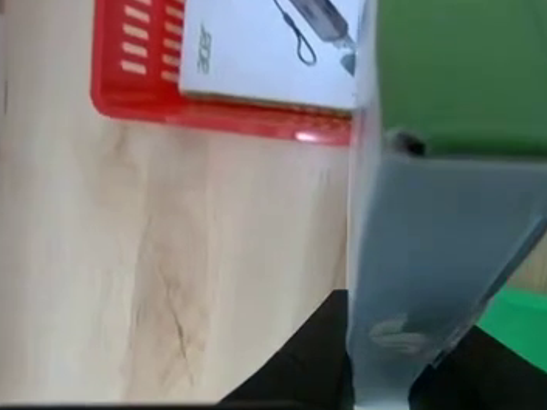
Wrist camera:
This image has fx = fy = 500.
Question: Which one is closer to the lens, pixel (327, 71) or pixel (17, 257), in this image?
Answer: Pixel (327, 71).

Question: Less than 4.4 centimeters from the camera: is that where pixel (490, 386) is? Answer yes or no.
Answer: No.

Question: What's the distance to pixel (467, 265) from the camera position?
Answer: About 5.2 centimeters.

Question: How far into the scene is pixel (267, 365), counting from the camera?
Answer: About 7.0 centimeters.

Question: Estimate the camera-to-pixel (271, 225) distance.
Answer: About 25.1 centimeters.

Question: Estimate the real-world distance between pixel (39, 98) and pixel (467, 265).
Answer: About 27.3 centimeters.

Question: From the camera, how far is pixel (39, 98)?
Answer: About 27.8 centimeters.

